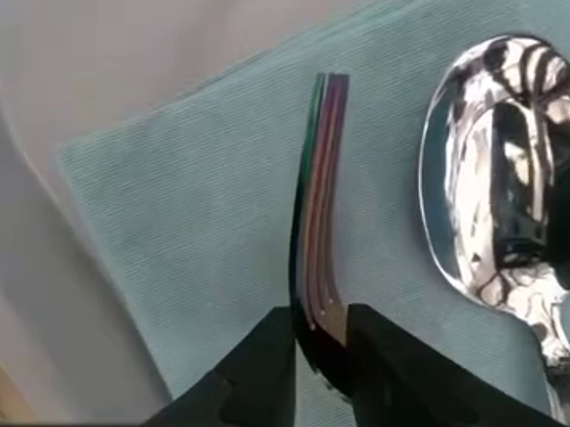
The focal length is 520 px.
Measured sideways from the fingers, the position of the spoon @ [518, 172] is 3.8 cm right.
Lining my fingers up with the fork takes a sideways move of 0.2 cm left.
The side offset from the fingertips to the napkin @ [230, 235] works out to 2.1 cm left.
The distance between the lens and the napkin is 11.8 cm.
The depth of the spoon is 10.3 cm.
